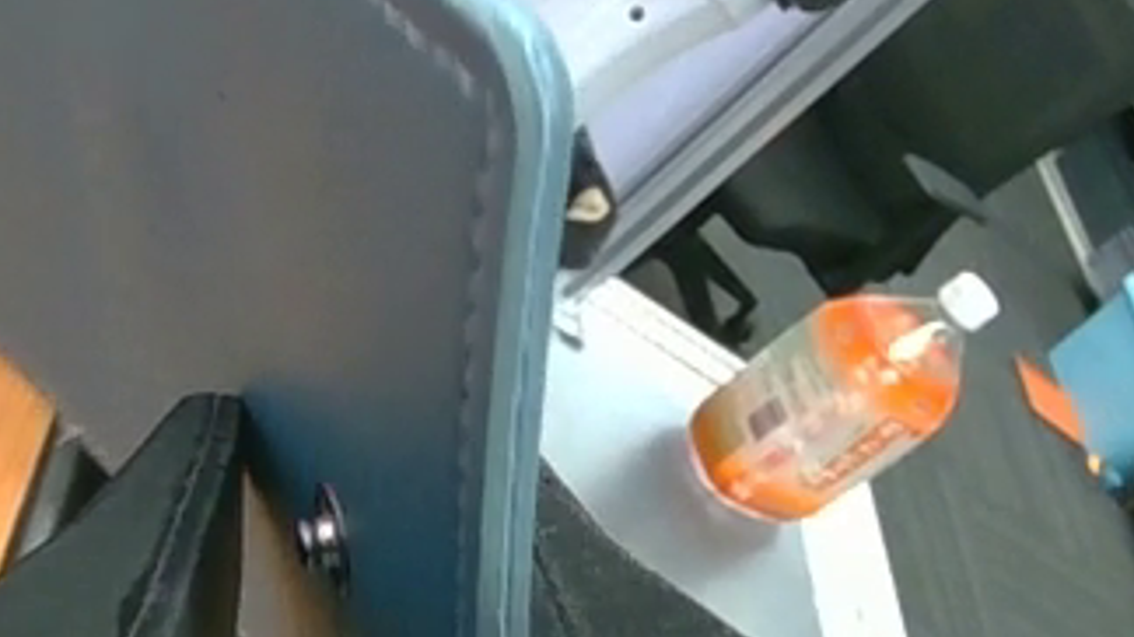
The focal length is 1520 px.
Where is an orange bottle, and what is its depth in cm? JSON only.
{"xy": [841, 393], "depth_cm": 89.5}
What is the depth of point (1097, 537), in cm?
363.0
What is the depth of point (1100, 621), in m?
3.335
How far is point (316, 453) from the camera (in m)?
0.125
